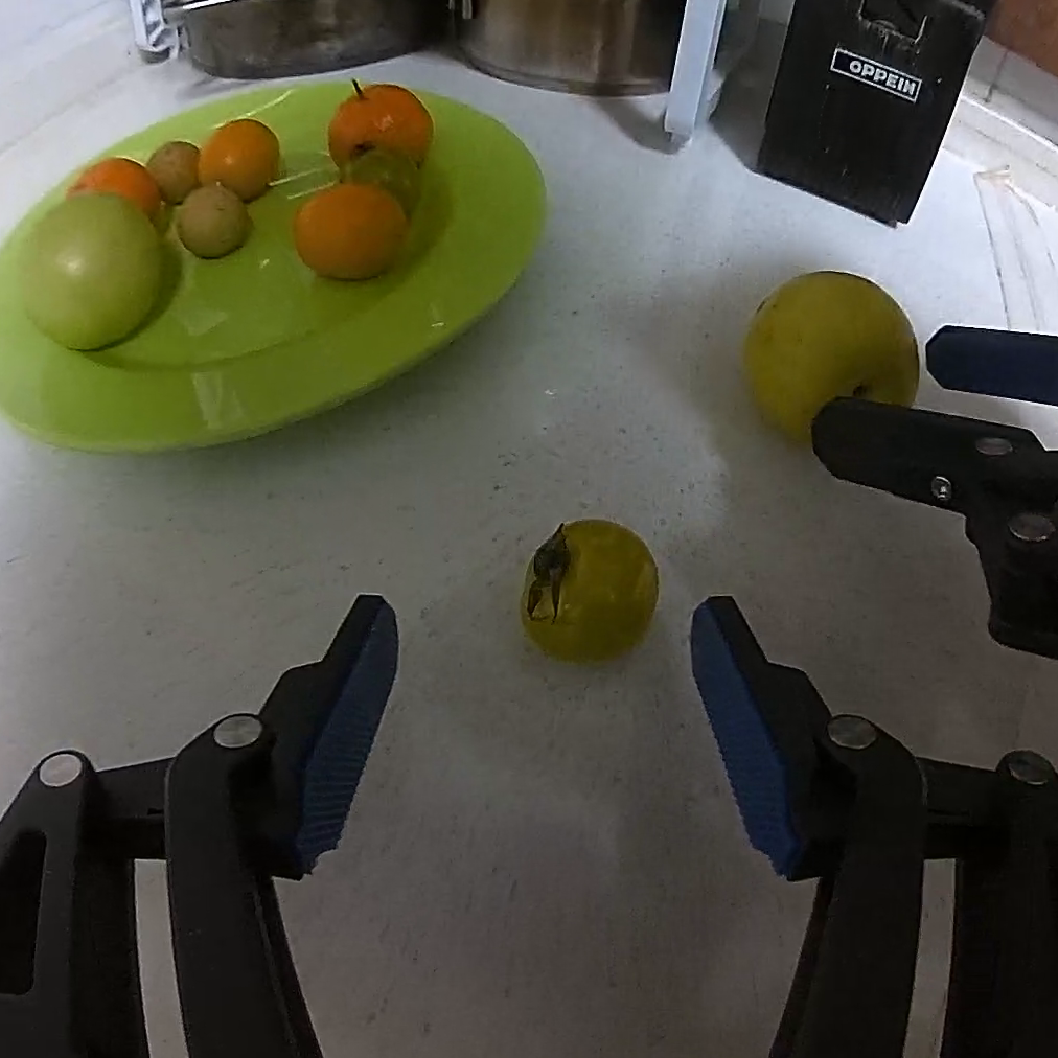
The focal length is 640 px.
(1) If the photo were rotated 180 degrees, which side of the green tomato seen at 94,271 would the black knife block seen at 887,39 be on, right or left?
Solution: left
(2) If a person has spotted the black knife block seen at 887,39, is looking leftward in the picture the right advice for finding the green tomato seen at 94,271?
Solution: yes
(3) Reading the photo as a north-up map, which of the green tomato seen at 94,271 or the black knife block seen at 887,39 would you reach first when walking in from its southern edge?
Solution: the green tomato
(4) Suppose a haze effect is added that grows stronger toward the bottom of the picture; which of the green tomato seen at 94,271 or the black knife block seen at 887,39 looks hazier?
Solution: the green tomato
